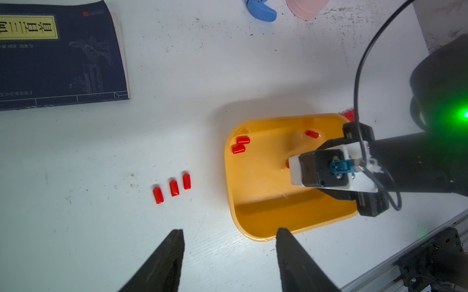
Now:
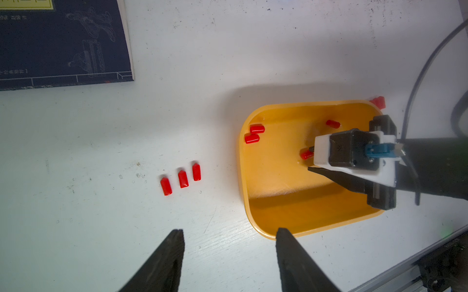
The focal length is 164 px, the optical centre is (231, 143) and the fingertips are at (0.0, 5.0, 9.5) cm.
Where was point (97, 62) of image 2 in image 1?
[96, 83]
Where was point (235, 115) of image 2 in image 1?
[222, 128]
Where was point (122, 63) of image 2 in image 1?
[119, 84]
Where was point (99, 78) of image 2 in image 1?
[97, 97]
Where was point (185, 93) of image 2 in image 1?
[176, 109]
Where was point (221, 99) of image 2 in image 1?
[210, 114]
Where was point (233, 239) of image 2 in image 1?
[222, 244]
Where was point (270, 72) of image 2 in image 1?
[254, 88]
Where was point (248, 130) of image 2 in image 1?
[234, 141]
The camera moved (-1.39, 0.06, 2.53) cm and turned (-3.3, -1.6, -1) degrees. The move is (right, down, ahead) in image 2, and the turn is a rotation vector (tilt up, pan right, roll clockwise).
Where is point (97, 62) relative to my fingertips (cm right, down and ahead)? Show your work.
Same point in image 1: (96, 83)
Lens distortion: small
With the camera's turn undone = (96, 83) rotated by (3.3, 1.6, 1) degrees = (102, 71)
Disparity in y = 71 - 62 = 9 px, too small to triangulate
Depth: about 22.2 cm
Right of the camera: about -18.1 cm
Down from the camera: about -10.4 cm
Offset = (right, down, depth) - fingertips = (-18.1, -10.4, 22.2) - (0.0, 5.0, 9.5) = (-18.1, -15.4, 12.7) cm
Is that point where the fingertips would close? no
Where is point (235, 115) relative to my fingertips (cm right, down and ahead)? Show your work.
Same point in image 1: (222, 128)
Lens distortion: small
With the camera's turn undone = (222, 128) rotated by (3.3, 1.6, 1) degrees = (227, 118)
Disparity in x = 227 - 235 = -8 px, too small to triangulate
Depth: about 27.1 cm
Right of the camera = (x - centre x) * depth / focal length = (235 - 231) * 27.1 / 164 = 0.7 cm
Down from the camera = (y - centre y) * depth / focal length = (115 - 143) * 27.1 / 164 = -4.6 cm
Offset = (right, down, depth) - fingertips = (0.7, -4.6, 27.1) - (0.0, 5.0, 9.5) = (0.7, -9.6, 17.6) cm
Is that point where the fingertips would close? no
